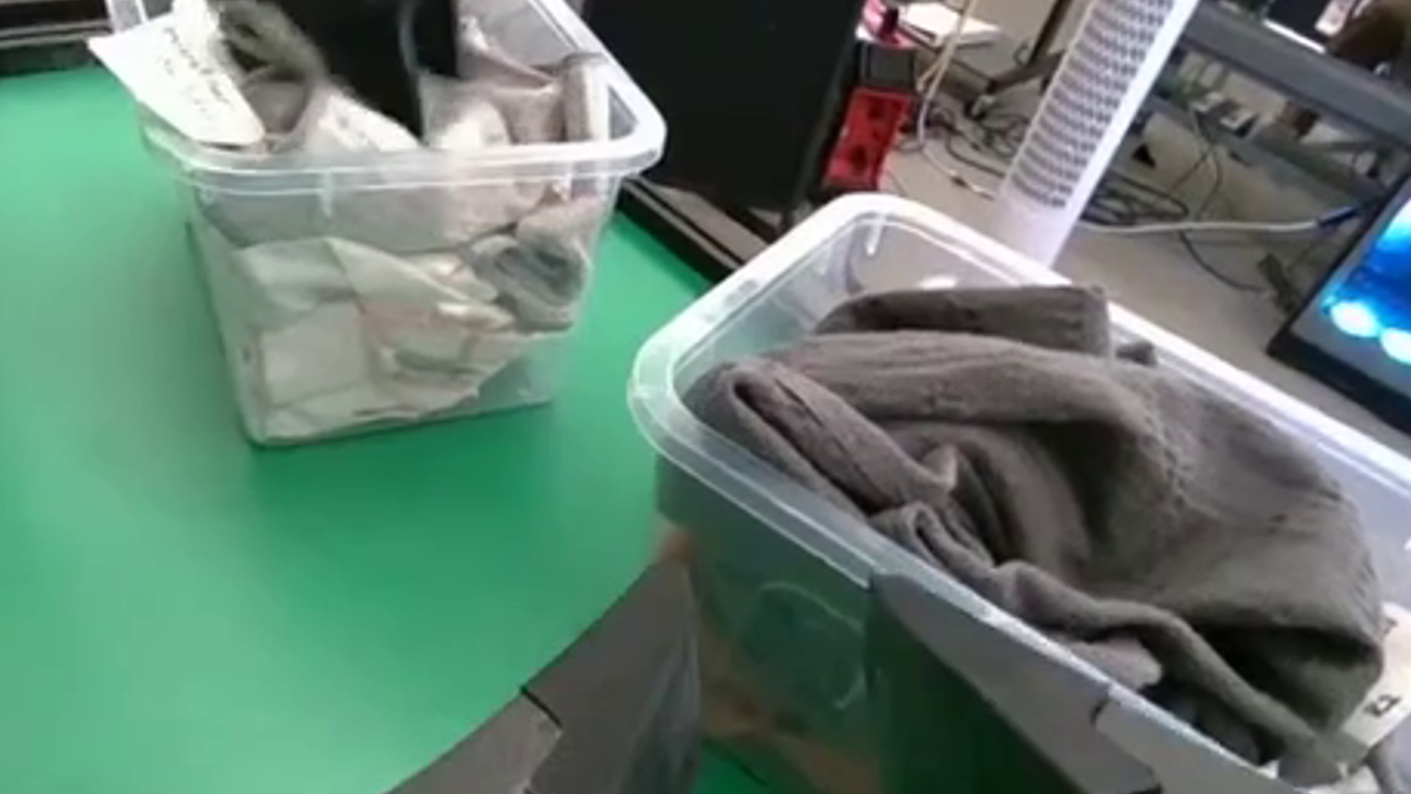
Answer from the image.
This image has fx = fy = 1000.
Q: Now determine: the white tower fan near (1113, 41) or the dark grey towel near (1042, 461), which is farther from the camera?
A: white tower fan
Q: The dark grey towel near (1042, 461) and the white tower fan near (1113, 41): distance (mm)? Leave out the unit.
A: 1888
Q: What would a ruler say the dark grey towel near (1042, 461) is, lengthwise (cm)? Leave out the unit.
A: 18.5
